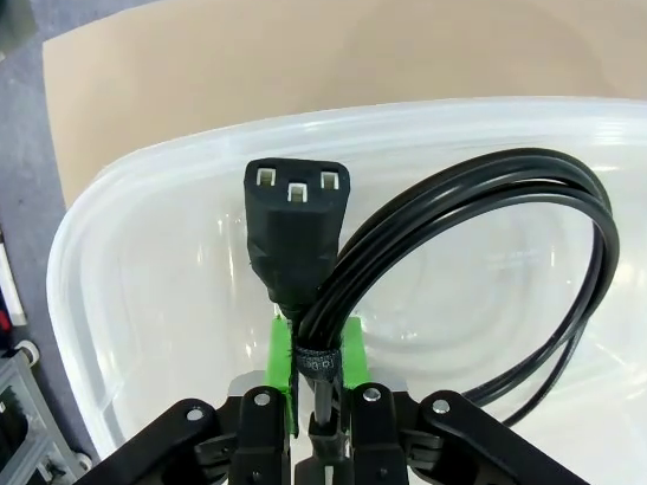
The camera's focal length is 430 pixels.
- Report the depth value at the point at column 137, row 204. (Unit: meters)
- about 0.189 meters
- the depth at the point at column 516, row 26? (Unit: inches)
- about 7.3 inches
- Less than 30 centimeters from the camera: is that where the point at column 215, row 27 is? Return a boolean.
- true
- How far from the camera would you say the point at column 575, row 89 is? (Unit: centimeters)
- about 19.4 centimeters
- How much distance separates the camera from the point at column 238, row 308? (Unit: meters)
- about 0.209 meters
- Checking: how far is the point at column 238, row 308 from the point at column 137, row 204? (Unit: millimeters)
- about 71 millimeters
